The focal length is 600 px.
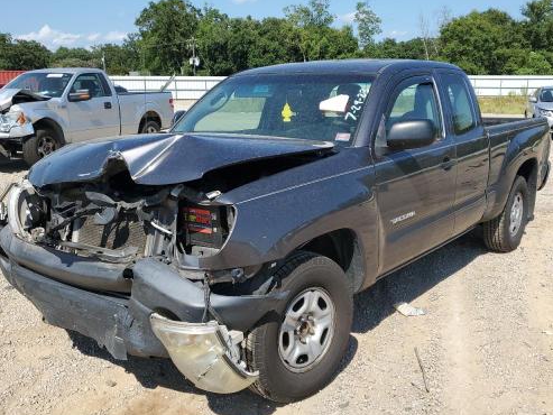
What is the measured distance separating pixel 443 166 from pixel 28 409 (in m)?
3.27

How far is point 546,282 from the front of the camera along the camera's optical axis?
213 inches

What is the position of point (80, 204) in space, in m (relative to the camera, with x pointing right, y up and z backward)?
(-1.13, 0.02, -3.46)

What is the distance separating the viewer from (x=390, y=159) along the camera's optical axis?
12.9 ft

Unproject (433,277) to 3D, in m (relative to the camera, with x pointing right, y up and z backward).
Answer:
(1.47, -0.66, -5.54)

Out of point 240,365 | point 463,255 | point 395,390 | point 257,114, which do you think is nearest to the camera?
point 240,365

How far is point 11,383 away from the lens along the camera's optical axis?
3.67 metres

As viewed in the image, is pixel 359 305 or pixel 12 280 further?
pixel 359 305

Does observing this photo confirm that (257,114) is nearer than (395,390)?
No

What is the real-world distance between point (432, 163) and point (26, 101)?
31.7 ft

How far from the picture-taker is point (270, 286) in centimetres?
296

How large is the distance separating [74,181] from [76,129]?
9.37m

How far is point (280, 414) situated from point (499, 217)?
3647 mm

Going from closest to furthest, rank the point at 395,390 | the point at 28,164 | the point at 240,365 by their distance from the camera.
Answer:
the point at 240,365
the point at 395,390
the point at 28,164

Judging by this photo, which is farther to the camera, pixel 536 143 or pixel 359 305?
pixel 536 143

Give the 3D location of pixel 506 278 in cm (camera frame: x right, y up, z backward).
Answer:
(215, -67, -552)

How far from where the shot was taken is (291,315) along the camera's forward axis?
10.4 feet

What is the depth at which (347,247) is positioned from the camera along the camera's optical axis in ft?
12.1

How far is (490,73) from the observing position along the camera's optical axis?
59.1m

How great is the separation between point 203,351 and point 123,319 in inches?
20.3

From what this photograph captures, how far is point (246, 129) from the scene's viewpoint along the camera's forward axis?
4379 mm

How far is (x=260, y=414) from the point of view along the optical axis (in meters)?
3.31

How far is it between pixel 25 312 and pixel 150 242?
7.36 feet
